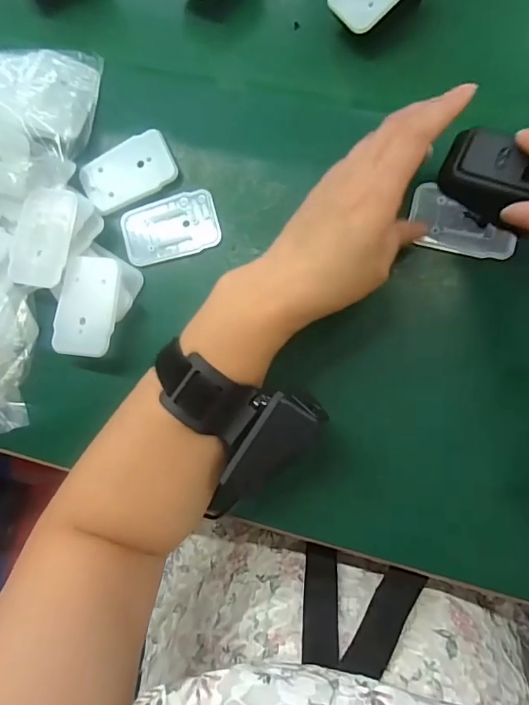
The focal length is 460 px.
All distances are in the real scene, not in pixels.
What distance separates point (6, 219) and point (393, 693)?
0.370 m

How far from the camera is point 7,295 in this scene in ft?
1.025

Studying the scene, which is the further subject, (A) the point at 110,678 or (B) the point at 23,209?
(B) the point at 23,209

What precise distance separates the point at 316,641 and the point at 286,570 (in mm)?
62

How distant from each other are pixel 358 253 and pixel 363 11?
189mm

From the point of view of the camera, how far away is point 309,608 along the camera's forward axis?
0.306 metres

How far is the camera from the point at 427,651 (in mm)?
292

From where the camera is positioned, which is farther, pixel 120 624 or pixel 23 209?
pixel 23 209

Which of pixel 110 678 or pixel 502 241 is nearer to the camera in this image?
pixel 110 678

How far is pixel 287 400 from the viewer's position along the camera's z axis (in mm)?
249

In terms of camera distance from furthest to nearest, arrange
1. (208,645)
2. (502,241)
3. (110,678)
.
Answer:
(208,645) → (502,241) → (110,678)

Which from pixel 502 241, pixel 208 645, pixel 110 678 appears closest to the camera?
pixel 110 678

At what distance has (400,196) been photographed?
0.792ft

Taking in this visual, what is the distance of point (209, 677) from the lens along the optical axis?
0.202 m

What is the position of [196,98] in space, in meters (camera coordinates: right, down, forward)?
(-0.051, -0.190, 0.343)

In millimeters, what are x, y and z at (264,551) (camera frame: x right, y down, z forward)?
(0, 163, 374)

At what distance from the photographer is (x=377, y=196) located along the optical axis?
237mm

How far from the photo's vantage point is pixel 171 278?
0.330 m

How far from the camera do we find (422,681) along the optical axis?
28.0 cm

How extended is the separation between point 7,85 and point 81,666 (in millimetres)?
359

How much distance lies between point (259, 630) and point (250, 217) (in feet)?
0.944

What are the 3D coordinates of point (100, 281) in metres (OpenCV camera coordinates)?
(-0.111, -0.048, 0.310)

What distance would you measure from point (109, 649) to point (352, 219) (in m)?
0.248
